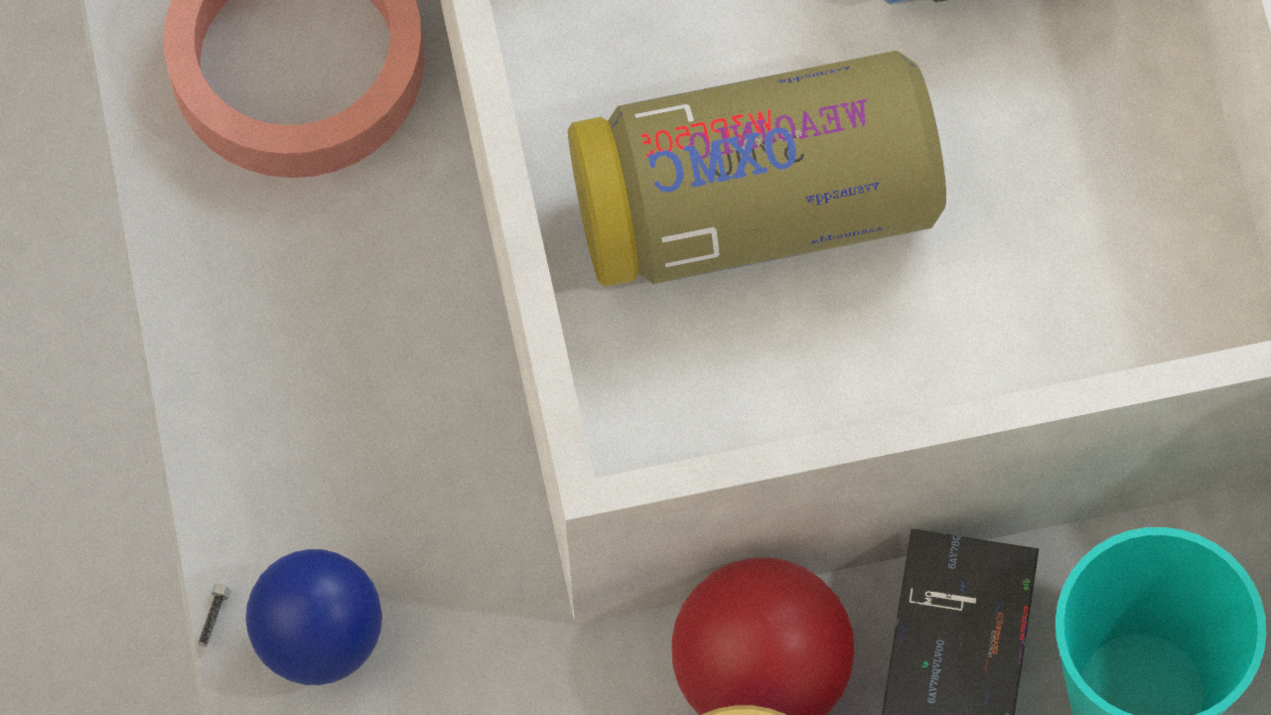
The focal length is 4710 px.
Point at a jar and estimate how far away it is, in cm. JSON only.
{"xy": [759, 170], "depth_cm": 174.1}
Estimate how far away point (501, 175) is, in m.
1.687
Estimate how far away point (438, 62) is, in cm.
183.5
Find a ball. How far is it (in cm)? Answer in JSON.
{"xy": [314, 617], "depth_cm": 170.3}
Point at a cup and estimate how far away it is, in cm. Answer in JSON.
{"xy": [1159, 627], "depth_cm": 173.5}
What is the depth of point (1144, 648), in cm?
174.1
